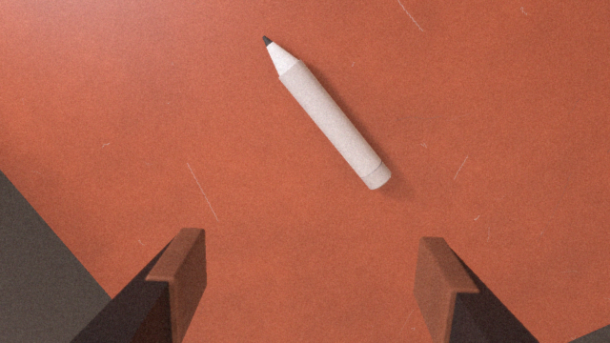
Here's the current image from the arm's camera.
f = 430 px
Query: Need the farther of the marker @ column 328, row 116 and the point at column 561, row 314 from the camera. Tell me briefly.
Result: The point at column 561, row 314 is the more distant one.
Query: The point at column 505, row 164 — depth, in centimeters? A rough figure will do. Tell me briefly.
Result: 30 centimeters.
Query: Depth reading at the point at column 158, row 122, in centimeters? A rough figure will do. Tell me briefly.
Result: Somewhere near 30 centimeters.
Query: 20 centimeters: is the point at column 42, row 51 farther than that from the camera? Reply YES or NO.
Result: YES
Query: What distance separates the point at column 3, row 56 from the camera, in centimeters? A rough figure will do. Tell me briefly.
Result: About 29 centimeters from the camera.
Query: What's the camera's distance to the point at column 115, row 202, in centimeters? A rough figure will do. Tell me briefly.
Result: Approximately 32 centimeters.
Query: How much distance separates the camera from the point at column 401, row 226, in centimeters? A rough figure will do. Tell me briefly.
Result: Depth: 31 centimeters.
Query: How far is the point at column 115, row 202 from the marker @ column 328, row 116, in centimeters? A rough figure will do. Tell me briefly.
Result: It's about 17 centimeters.
